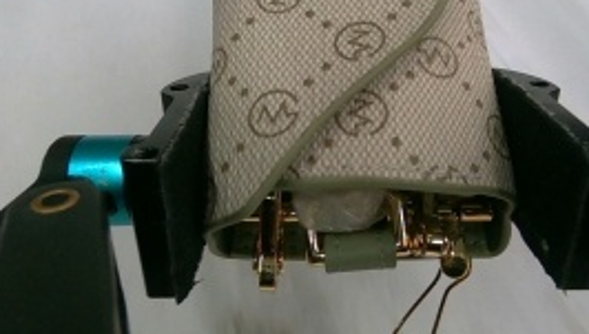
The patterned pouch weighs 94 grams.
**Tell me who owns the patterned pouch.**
The photo can't show who owns the pouch.

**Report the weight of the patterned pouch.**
94 grams

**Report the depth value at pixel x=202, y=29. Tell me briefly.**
Somewhere near 17.8 cm.

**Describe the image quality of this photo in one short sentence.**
The photo is slightly soft and grainy, with fairly dull lighting.

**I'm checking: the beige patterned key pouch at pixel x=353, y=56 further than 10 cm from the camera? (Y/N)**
N

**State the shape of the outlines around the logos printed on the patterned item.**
Circular

